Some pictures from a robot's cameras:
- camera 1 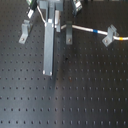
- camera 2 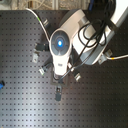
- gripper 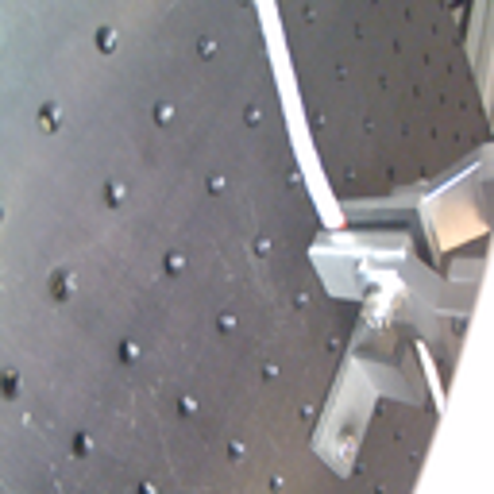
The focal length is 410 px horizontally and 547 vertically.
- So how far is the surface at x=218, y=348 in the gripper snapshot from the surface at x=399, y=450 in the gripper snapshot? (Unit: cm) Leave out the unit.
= 13.2
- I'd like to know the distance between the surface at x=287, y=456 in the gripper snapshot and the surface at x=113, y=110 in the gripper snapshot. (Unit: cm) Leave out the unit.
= 11.5
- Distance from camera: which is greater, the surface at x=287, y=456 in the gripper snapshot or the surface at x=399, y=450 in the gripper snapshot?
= surface at x=399, y=450 in the gripper snapshot
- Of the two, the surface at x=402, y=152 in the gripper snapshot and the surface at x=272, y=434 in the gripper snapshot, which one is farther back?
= surface at x=402, y=152 in the gripper snapshot
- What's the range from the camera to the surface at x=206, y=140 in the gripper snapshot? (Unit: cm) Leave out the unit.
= 13.0
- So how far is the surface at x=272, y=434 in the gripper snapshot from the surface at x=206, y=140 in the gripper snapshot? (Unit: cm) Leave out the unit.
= 8.4
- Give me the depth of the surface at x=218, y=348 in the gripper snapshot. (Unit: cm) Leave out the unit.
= 13.3
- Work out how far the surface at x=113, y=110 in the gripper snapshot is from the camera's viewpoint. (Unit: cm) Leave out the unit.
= 11.1
